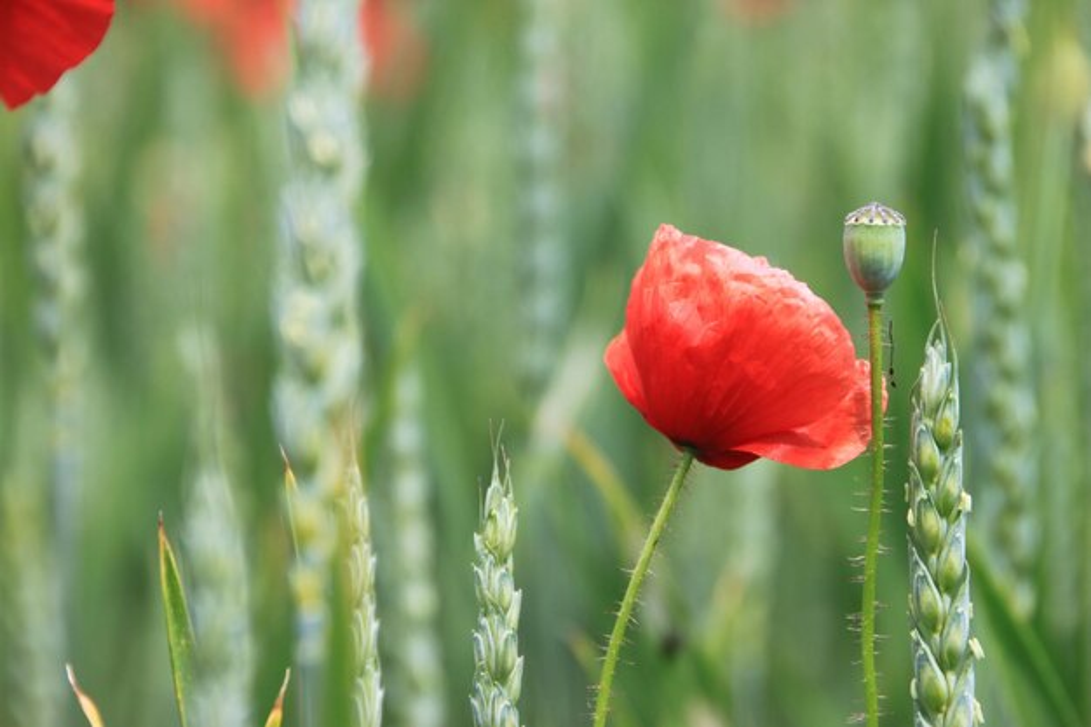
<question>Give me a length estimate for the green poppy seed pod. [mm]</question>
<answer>~17 mm</answer>
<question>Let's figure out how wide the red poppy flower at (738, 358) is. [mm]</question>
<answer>~55 mm</answer>
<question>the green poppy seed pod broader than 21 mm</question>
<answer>No</answer>
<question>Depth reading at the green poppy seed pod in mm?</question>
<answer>~451 mm</answer>
